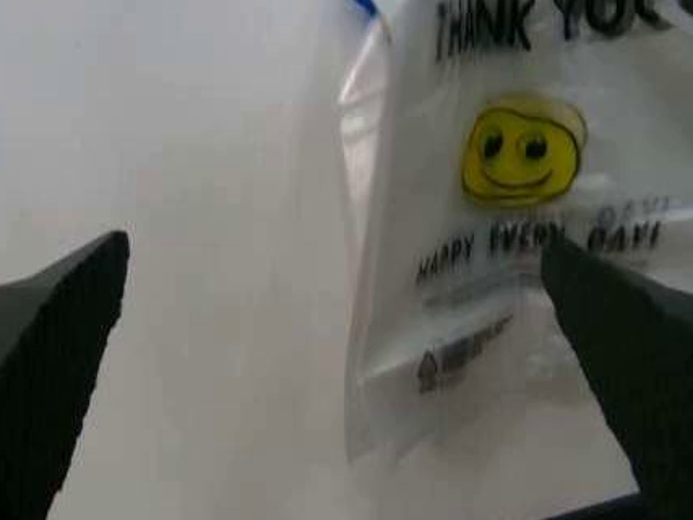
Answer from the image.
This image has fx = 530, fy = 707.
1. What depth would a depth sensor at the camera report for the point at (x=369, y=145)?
Approximately 363 millimetres.
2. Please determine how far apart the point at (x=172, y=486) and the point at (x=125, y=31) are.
Approximately 305 millimetres.
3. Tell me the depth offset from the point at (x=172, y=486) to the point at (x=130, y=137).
Approximately -78 millimetres.
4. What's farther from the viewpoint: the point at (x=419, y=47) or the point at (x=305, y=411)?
The point at (x=305, y=411).
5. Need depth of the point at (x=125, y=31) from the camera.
Approximately 386 millimetres.
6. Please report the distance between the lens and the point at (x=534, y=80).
Approximately 441 millimetres.
